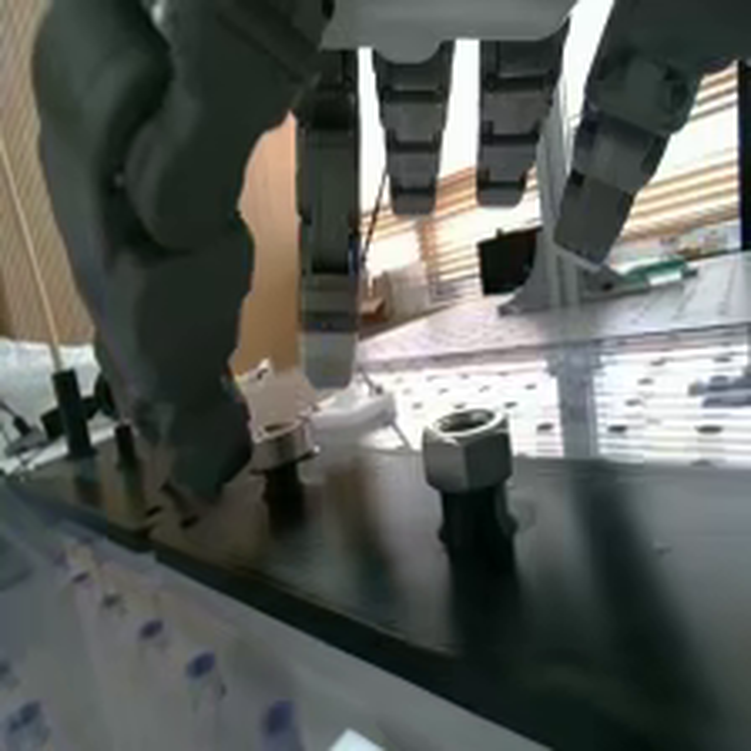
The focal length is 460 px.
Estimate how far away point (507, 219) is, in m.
2.675
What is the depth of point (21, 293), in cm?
203.0
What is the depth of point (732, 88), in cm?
194.2
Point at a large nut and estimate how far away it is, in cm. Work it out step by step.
Location: (467, 450)
Edge pixels: (424, 450), (507, 450)
Size in the image = 507 - 424 = 83 px
Real size ~ 1.7 cm
Depth = focal length * real size / size in the image = 460 * 1.7 / 83 = 9.4 cm
